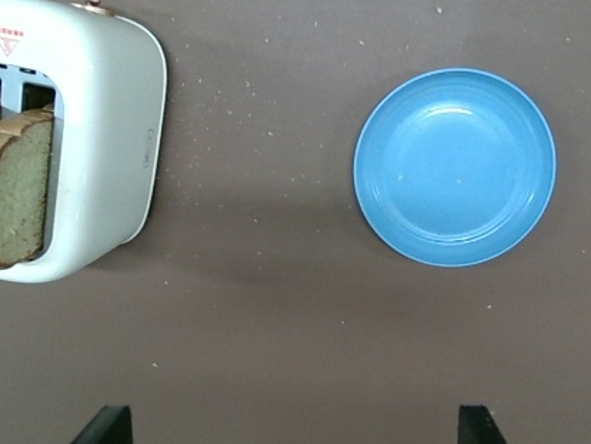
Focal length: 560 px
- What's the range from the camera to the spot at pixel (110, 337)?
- 64.2 cm
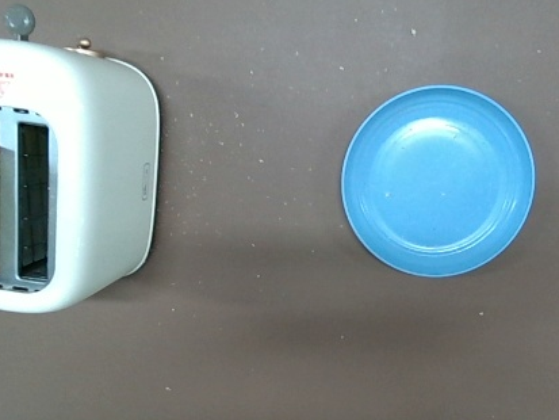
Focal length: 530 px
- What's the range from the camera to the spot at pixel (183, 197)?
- 59.6 cm
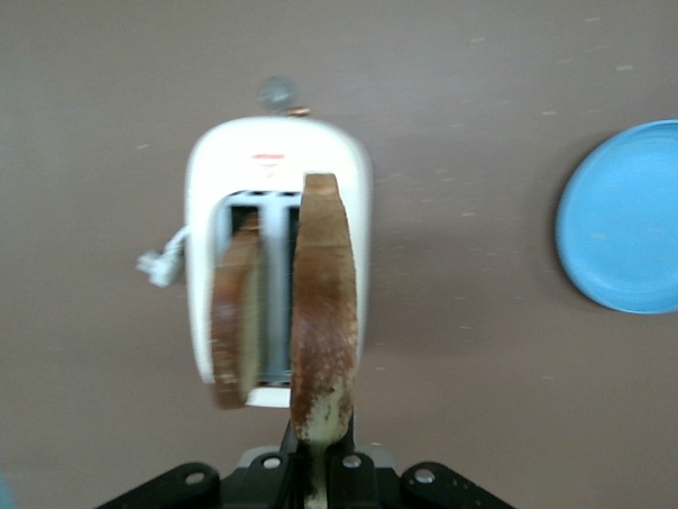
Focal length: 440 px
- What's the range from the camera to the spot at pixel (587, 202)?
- 44.4 cm
